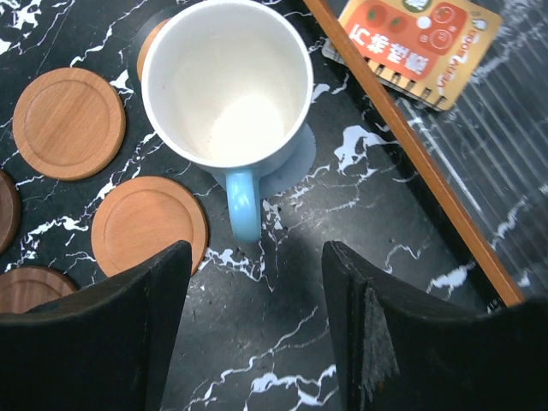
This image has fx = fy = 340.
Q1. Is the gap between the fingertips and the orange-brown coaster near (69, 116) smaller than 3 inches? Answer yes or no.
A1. No

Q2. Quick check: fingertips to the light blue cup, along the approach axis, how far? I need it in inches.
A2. 3.9 inches

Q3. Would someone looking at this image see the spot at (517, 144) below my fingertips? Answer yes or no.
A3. No

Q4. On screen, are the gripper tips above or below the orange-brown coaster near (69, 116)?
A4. Below

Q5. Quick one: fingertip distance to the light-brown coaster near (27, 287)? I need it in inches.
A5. 8.5 inches

